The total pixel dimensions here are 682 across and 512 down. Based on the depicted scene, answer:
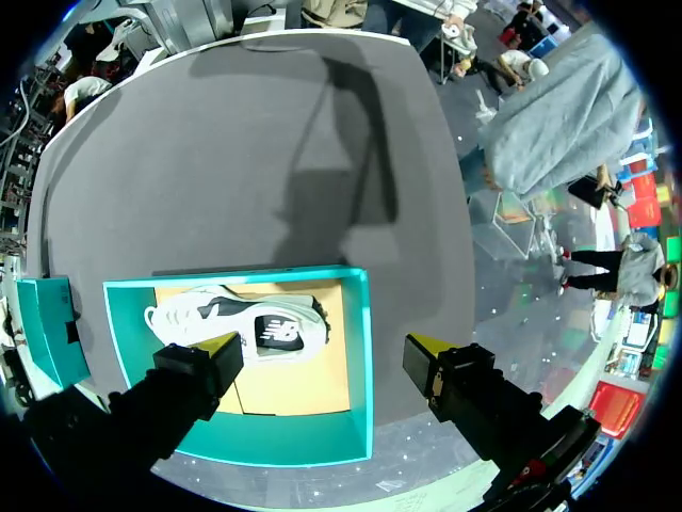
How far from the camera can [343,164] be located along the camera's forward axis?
38.1 centimetres

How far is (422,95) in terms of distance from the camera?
1.347ft

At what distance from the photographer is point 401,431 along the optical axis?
43.69 inches

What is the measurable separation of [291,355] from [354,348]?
9.1 cm

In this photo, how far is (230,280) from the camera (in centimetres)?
22.2

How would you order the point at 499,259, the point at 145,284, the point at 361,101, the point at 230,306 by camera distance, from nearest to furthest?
1. the point at 145,284
2. the point at 230,306
3. the point at 361,101
4. the point at 499,259

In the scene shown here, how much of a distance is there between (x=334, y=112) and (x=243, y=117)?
0.180 m

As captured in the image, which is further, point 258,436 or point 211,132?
point 211,132

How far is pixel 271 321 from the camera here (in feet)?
1.004

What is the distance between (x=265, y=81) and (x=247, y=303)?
17.68 inches

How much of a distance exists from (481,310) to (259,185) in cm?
156.5

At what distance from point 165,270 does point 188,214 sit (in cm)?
11.3

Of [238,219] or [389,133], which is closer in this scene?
[238,219]

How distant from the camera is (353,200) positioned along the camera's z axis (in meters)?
0.382

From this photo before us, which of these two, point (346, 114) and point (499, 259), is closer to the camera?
point (346, 114)

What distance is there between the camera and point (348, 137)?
383 millimetres

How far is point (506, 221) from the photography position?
4.217 feet

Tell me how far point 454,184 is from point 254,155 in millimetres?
402

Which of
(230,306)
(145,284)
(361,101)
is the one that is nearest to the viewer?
(145,284)

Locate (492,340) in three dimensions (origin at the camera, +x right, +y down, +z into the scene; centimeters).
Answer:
(120.9, 64.8, 131.0)

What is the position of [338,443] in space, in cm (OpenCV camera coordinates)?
(0.8, 30.7, 27.4)

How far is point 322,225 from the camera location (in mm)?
374

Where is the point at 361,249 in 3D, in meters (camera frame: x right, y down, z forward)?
(0.048, -0.011, 0.381)
